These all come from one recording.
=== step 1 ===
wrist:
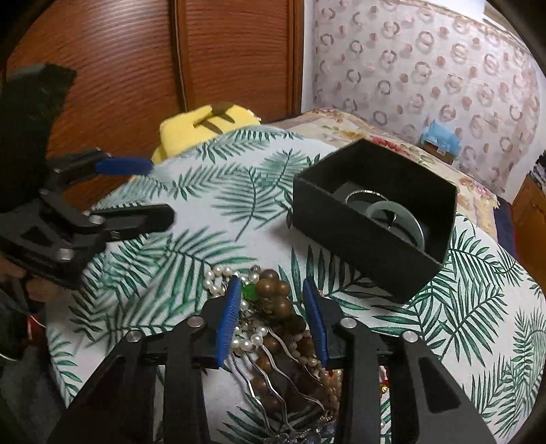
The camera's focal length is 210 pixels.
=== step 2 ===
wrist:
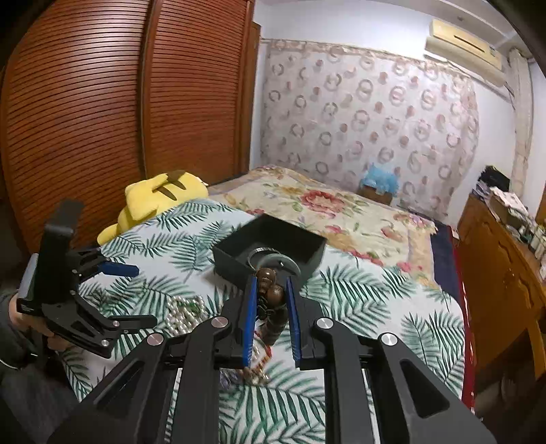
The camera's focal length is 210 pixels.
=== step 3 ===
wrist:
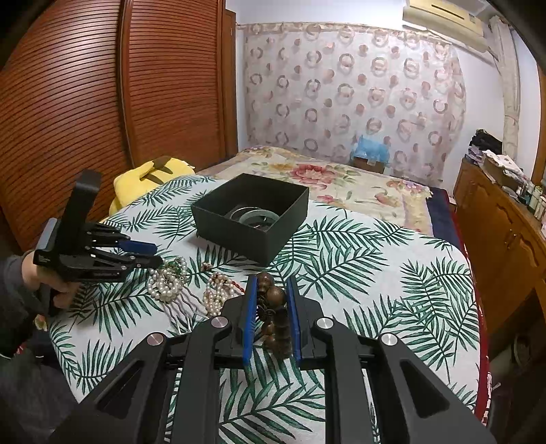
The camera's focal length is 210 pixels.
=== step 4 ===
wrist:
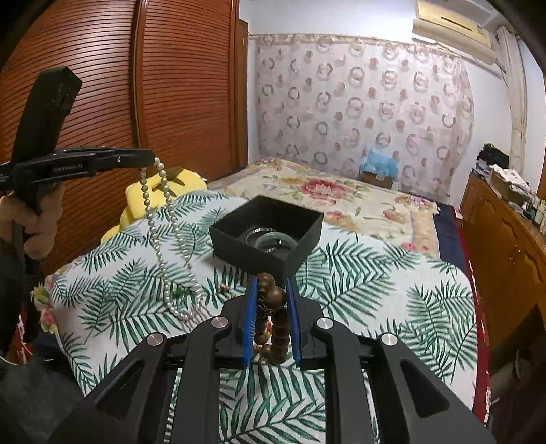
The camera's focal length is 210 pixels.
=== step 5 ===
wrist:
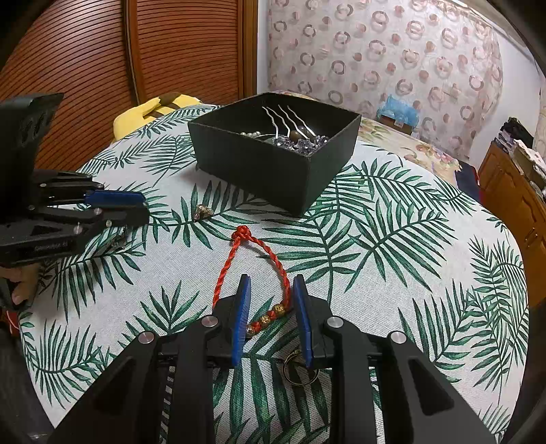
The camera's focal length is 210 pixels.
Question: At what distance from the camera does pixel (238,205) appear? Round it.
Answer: About 17 cm.

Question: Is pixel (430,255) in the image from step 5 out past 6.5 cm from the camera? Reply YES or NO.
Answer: YES.

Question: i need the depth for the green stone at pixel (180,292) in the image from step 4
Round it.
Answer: About 26 cm.

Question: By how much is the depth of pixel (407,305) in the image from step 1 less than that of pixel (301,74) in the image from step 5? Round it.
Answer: 152 cm.

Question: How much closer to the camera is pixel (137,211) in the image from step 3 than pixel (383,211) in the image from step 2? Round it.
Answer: 82 cm.

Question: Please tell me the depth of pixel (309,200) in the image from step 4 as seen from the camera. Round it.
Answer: About 110 cm.

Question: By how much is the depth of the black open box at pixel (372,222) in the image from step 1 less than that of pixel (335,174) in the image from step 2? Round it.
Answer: 194 cm.

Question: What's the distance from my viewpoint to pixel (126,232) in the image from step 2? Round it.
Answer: About 39 cm.

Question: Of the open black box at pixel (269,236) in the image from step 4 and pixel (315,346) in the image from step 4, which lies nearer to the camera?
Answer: Pixel (315,346) in the image from step 4.

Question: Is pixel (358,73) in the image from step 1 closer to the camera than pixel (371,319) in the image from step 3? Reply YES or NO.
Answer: NO.

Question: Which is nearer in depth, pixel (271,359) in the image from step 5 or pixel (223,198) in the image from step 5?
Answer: Pixel (271,359) in the image from step 5.

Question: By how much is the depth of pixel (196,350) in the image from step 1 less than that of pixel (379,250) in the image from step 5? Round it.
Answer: 8 cm.

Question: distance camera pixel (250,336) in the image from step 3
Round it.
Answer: About 8 cm.

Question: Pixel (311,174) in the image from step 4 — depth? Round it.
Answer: About 142 cm.

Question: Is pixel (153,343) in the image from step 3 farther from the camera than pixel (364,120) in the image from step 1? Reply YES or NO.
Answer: NO.

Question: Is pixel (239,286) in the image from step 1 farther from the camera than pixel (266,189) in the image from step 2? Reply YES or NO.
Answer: NO.

